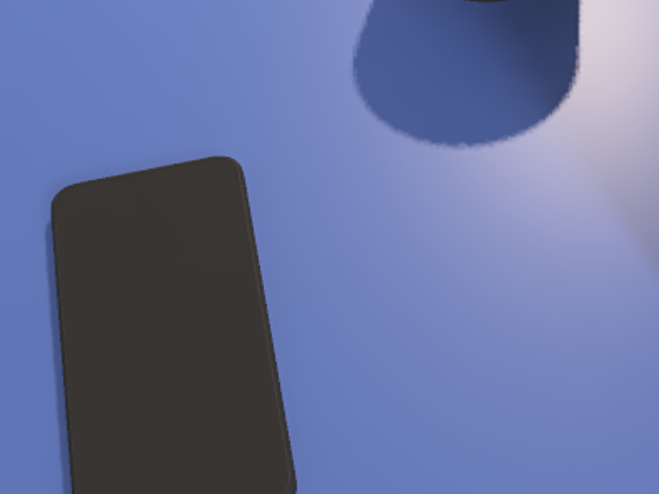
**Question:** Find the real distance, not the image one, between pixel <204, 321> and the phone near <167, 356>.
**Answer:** About 1.9 centimetres.

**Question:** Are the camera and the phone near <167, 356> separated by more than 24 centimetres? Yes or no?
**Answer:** Yes.

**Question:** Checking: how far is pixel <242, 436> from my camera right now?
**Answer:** About 58.2 centimetres.

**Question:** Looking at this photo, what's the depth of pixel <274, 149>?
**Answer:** About 66.7 centimetres.

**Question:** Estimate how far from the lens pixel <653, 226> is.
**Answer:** About 62.5 centimetres.

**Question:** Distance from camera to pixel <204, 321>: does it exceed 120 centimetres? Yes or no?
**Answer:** No.

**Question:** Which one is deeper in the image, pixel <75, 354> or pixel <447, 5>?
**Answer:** Pixel <447, 5>.

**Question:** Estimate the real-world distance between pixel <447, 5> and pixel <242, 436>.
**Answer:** About 22.2 centimetres.

